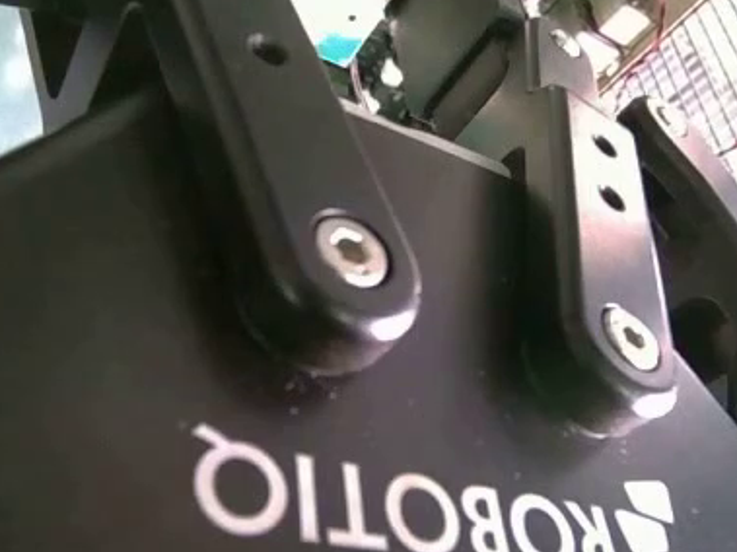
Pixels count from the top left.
Query: Is it the spot at (539, 416) or the spot at (372, 74) that's closer to the camera? Reply in plain English.
Result: It looks like the spot at (539, 416) is nearer.
Query: What's the spatial distance between the spot at (224, 475) and the spot at (133, 313)? (Unit: mm) Reply in plain English.
Result: My estimate is 17 millimetres.
Query: how far is the spot at (294, 432) from the spot at (168, 117) in real life
(Unit: mm) Reply in plain English.
Result: roughly 39 millimetres
